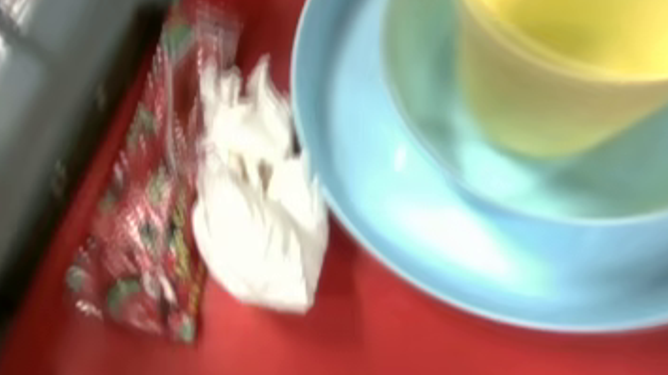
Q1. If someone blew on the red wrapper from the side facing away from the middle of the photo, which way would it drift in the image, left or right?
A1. Right.

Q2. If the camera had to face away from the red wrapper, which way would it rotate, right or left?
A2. Right.

